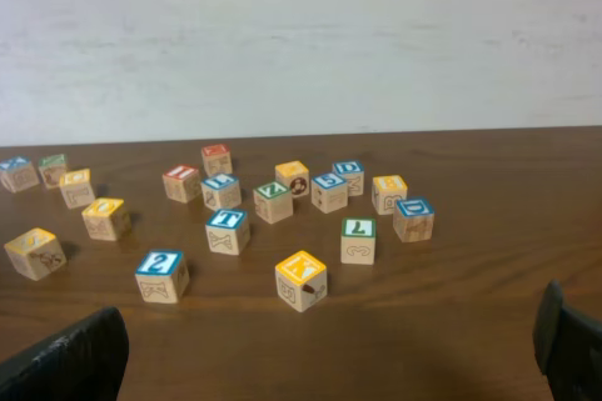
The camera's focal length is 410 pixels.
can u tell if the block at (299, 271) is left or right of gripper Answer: left
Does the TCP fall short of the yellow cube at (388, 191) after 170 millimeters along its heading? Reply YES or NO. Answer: YES
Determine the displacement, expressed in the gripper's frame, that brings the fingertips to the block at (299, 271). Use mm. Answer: left by 23, down by 111, forward by 189
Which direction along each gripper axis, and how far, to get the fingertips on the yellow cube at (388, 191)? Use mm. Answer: right by 60, down by 98, forward by 312
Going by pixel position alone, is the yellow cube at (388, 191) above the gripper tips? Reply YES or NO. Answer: YES
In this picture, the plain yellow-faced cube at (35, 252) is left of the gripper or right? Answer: left
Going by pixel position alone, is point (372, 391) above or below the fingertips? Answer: below
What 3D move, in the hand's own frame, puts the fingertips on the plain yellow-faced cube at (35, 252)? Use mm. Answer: left by 250, down by 114, forward by 218
